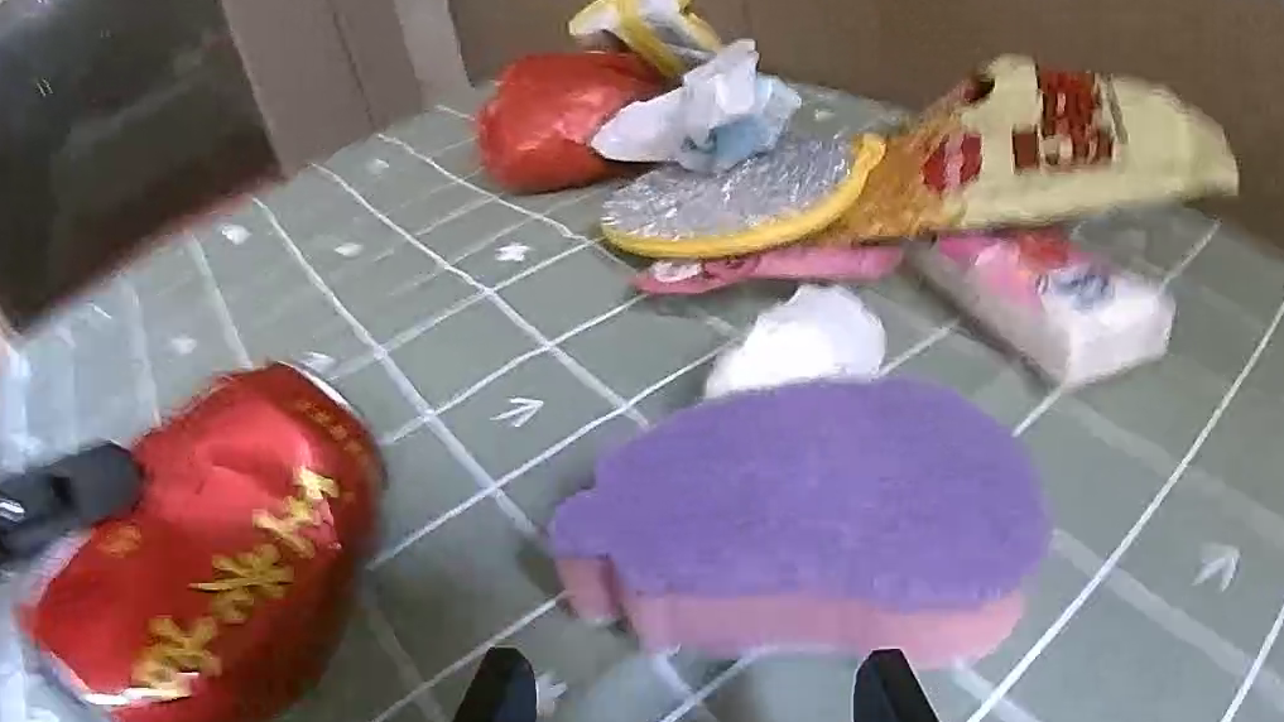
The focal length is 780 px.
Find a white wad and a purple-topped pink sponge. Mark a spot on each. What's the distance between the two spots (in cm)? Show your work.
White wad: pixel (806, 342), depth ≈ 20.2 cm
Purple-topped pink sponge: pixel (812, 506), depth ≈ 15.8 cm
Gap across the image ≈ 4.1 cm
Depth gap = 20.2 - 15.8 = 4.4 cm
Straight-line distance = √(gap across the image² + depth gap²) = √(4.1² + 4.4²) = 6.0 cm
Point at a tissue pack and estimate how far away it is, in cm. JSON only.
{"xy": [1064, 292], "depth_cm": 22.1}
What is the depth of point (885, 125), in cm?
38.2
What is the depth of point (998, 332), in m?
0.24
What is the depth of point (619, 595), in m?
0.16
